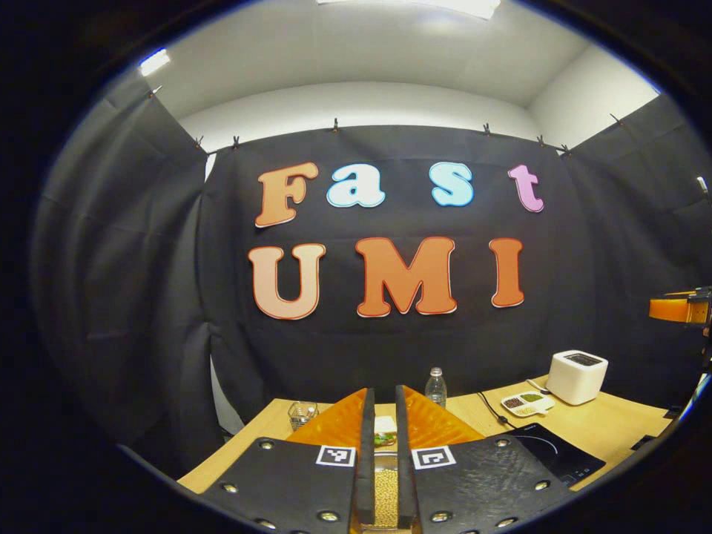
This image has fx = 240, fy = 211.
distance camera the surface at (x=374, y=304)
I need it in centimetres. About 81.9 centimetres.
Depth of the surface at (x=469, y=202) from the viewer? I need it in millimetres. About 811 millimetres.
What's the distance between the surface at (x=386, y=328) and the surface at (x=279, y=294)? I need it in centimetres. About 42.2 centimetres.
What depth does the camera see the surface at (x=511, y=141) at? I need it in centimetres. About 81.6 centimetres.
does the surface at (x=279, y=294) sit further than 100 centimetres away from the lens No.
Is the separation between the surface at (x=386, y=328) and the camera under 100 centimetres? Yes.
